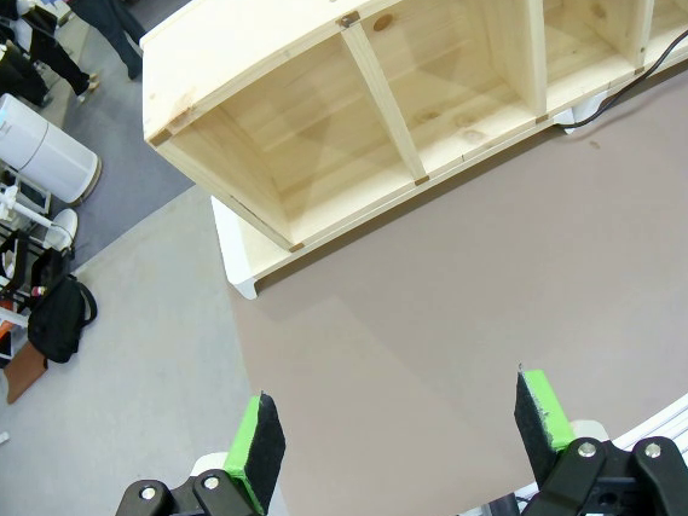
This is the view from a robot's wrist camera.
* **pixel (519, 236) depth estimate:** 55 centimetres
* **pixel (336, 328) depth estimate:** 60 centimetres
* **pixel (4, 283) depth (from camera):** 198 centimetres
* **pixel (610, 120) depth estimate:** 55 centimetres
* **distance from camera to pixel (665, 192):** 48 centimetres
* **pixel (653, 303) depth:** 45 centimetres
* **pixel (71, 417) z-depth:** 190 centimetres
